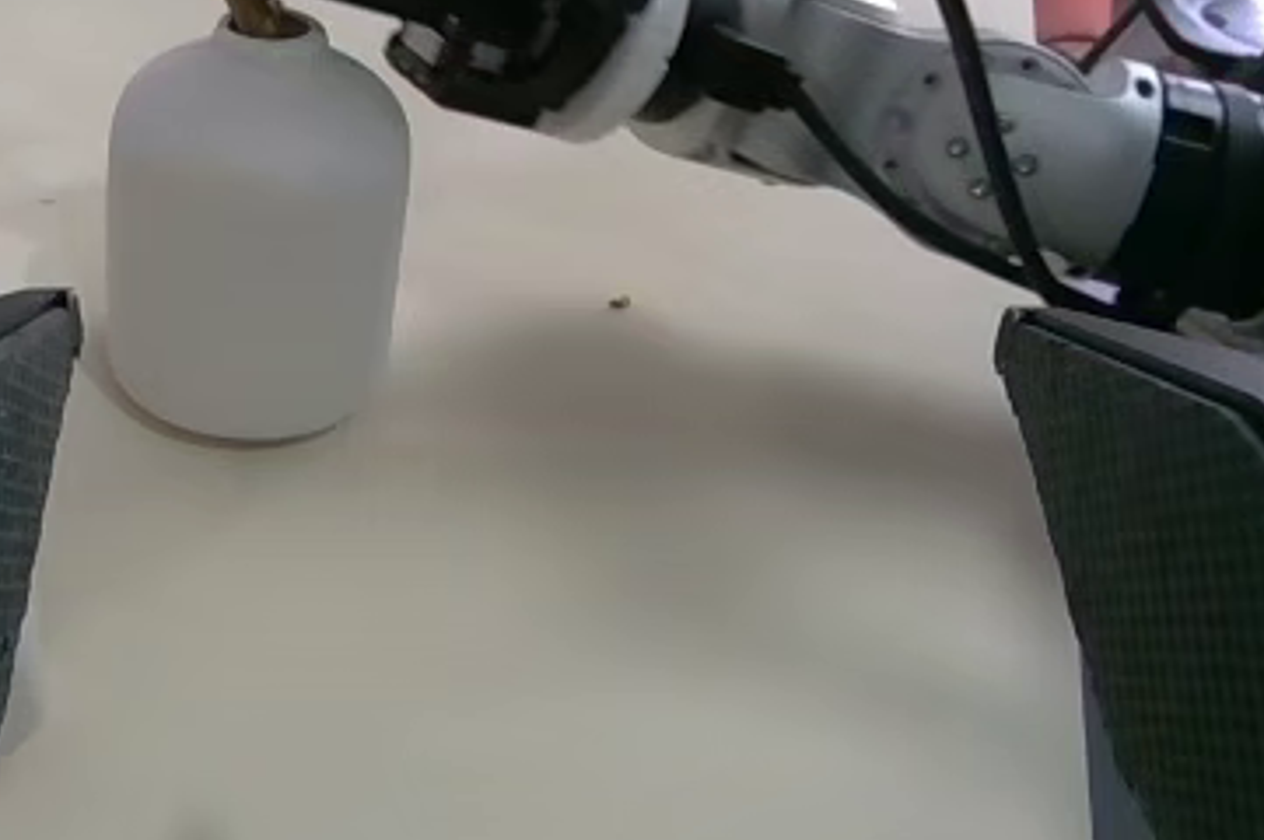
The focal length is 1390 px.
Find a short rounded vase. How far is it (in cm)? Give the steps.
Location: (250, 232)
Opposite edges: (247, 443), (264, 41)
Size in pixels = sqrt((264 - 247)^2 + (443 - 41)^2) = 402 px
True size ≈ 9.7 cm
Distance = focal length * true size / size in pixels = 1390 * 9.7 / 402 = 33.5 cm
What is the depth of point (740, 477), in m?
0.35
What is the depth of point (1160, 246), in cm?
33.0
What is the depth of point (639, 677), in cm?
29.1
